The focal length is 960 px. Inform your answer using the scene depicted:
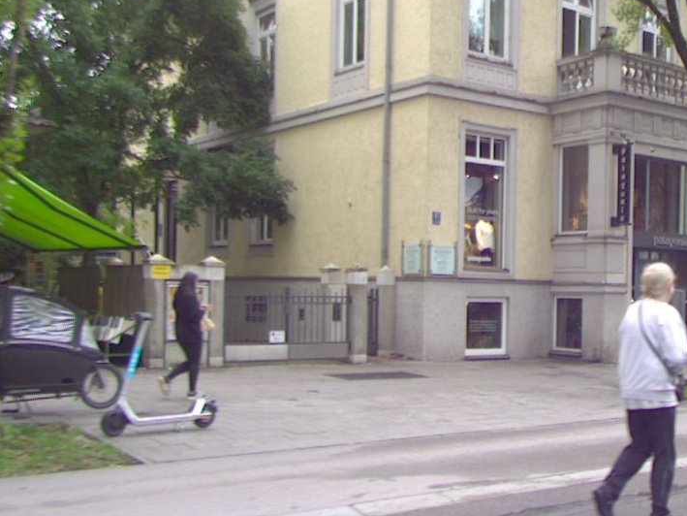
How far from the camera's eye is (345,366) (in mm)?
17416

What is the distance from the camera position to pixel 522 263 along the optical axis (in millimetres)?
20830

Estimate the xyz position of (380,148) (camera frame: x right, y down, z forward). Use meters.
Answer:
(0.84, -2.26, 21.11)

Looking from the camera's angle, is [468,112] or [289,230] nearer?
[468,112]

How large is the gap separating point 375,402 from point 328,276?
696cm

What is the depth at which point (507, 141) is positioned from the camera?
20.8 metres

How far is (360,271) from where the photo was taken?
60.9 feet

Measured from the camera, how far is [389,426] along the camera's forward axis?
34.6ft

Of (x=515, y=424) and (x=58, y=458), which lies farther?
(x=515, y=424)

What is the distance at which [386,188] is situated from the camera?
812 inches

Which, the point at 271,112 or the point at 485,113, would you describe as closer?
the point at 485,113

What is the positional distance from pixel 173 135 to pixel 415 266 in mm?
10481

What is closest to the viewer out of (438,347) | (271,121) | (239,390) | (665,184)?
(239,390)

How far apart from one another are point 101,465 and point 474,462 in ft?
10.6

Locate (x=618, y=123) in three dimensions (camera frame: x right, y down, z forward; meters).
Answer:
(5.85, -2.77, 20.02)

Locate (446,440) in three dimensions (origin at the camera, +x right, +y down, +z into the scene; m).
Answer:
(1.06, 1.79, 9.69)

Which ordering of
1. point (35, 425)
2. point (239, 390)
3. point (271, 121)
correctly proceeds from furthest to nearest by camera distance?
point (271, 121) > point (239, 390) > point (35, 425)

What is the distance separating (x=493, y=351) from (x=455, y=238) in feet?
8.31

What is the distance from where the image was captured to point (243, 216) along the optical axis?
26.6 metres

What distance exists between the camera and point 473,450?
9187mm

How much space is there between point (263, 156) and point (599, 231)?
7.94 meters

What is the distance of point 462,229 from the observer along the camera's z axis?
19932 mm

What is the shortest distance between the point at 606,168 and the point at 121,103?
11.2 metres
